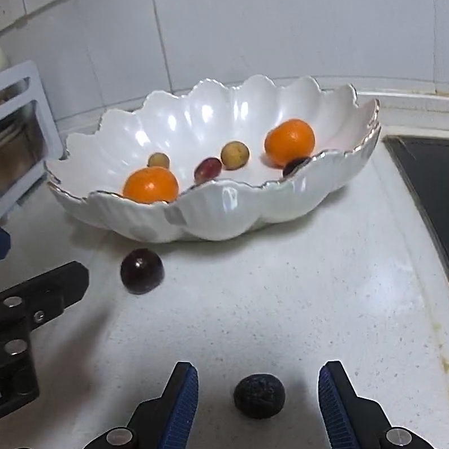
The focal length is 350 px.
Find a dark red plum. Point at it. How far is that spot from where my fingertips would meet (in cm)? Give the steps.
Where the fingertips would meet: at (260, 372), depth ≈ 12.9 cm
Dark red plum: at (141, 271), depth ≈ 20.8 cm
Forward = object depth − fingertip depth = 20.8 − 12.9 = 7.9 cm
Right of the fingertips ≈ -7.3 cm
Down from the fingertips ≈ -3.9 cm
Total distance = √(forward² + right² + down²) = √(7.9² + (-7.3)² + (-3.9)²) = 11.4 cm
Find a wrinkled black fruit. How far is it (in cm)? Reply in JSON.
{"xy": [259, 395], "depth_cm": 14.6}
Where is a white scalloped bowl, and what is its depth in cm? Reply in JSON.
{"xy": [231, 216], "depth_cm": 19.0}
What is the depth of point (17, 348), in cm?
8.1
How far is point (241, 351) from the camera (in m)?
0.178
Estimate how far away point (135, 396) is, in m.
0.163
